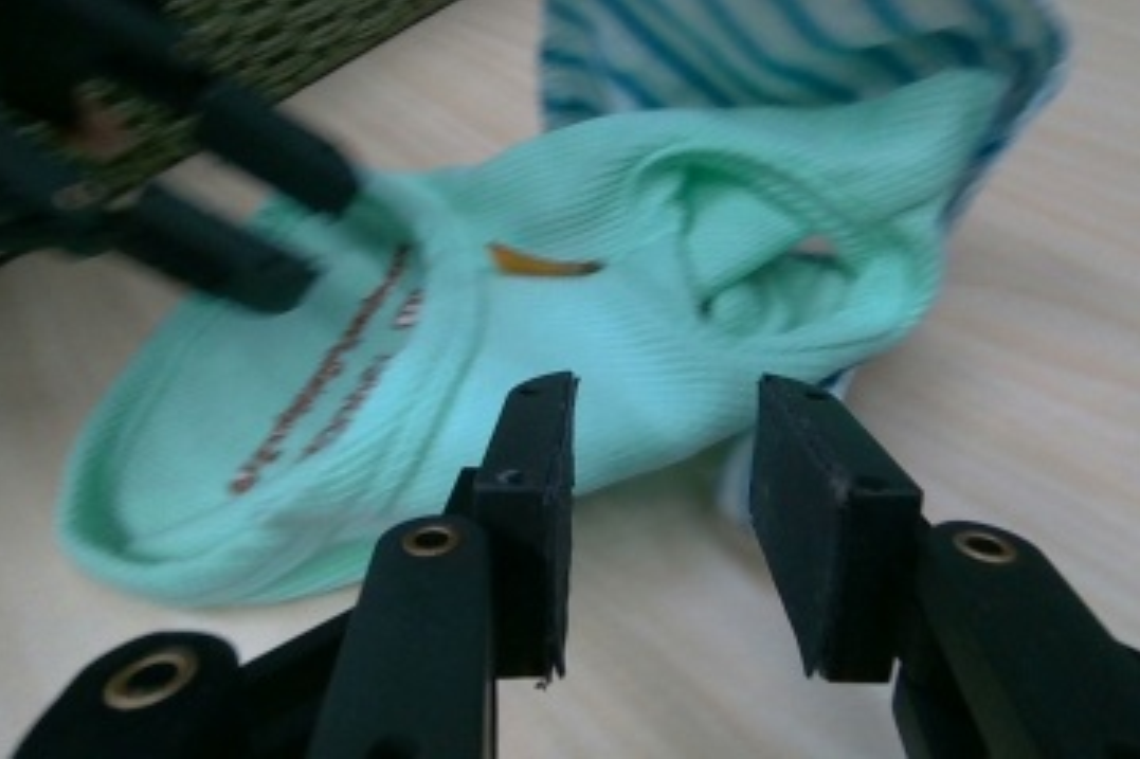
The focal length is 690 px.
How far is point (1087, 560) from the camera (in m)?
0.158
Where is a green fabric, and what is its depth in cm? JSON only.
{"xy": [290, 427], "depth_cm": 19.3}
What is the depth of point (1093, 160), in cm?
22.9
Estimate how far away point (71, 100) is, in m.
0.175
